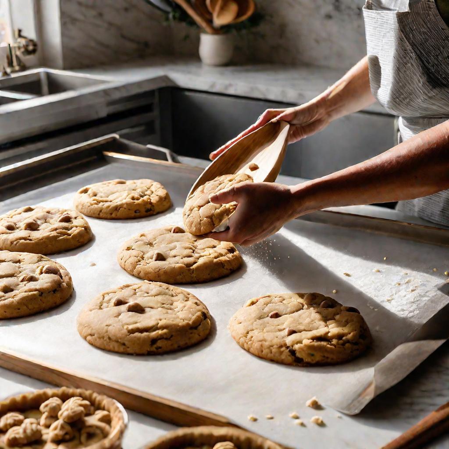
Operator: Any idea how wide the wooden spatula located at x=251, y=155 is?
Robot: about 7.9 cm
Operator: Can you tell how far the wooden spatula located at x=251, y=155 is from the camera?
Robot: about 151.0 cm
